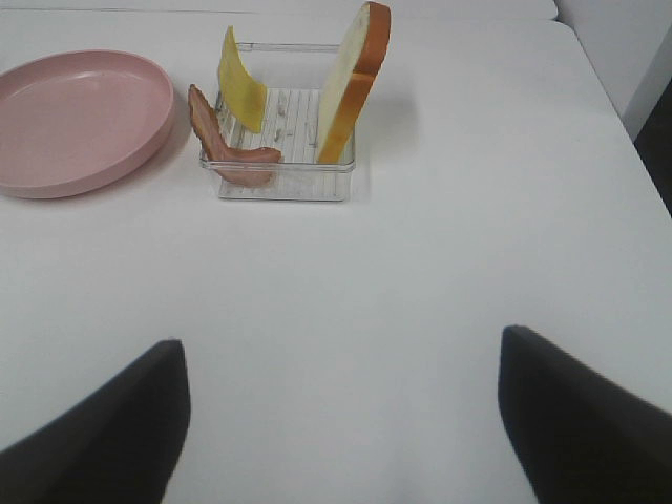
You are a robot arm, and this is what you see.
[request] At what distance from the camera does the spot at 590,421 appear? Roughly is fine.
[reply] 0.08 m
[request] What's the camera's distance to the spot at 336,265? Roughly is fine.
[reply] 0.43 m
[request] Would you say the spot at 473,477 sits under 0.1 m away from the camera?
[reply] No
[request] Is the gap between the camera and the spot at 593,364 smaller than 0.2 m?
[reply] No
[request] the camera and the spot at 77,43 less than 0.3 m apart?
[reply] No
[request] I want the one farther from the camera, the spot at 575,135 or the spot at 188,253.
[reply] The spot at 575,135
